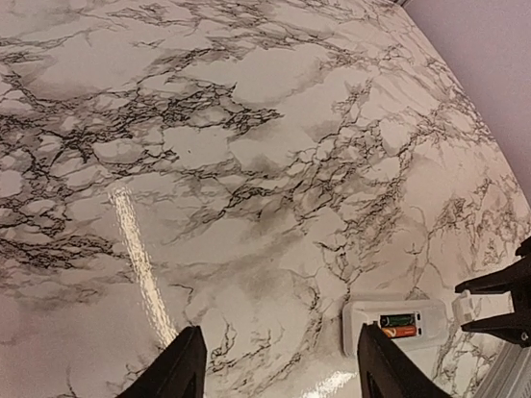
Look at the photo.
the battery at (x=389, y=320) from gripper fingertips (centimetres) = 19.0
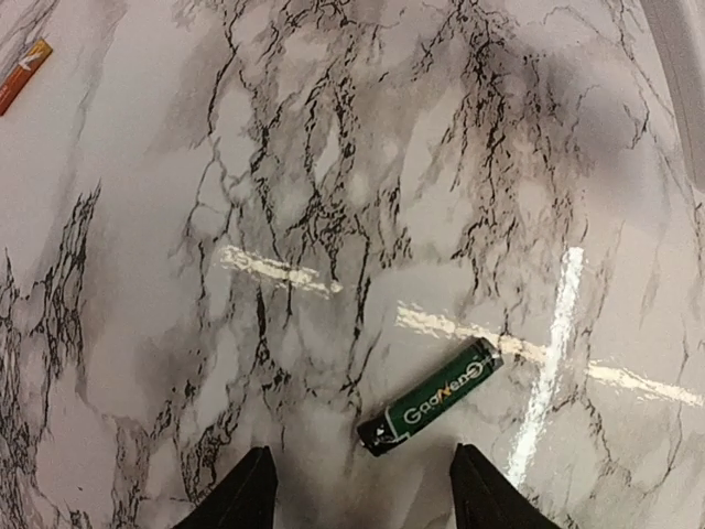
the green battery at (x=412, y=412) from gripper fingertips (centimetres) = 2.1
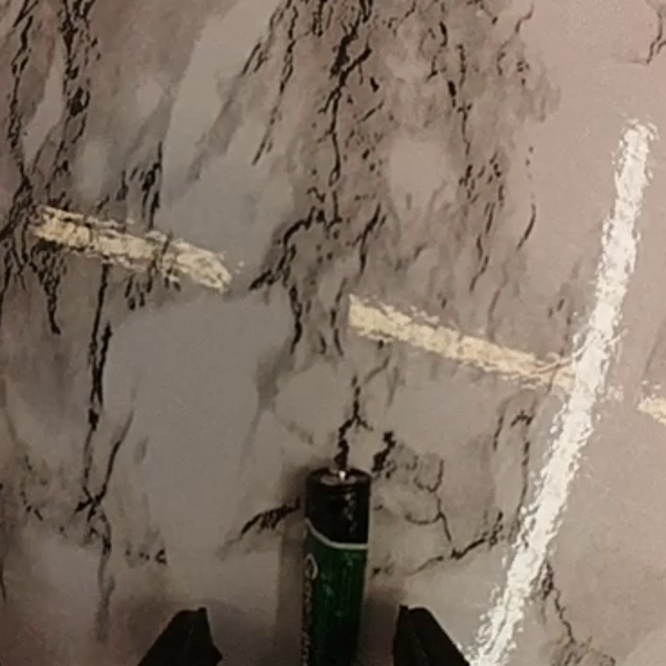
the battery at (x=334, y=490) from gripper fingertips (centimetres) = 2.8
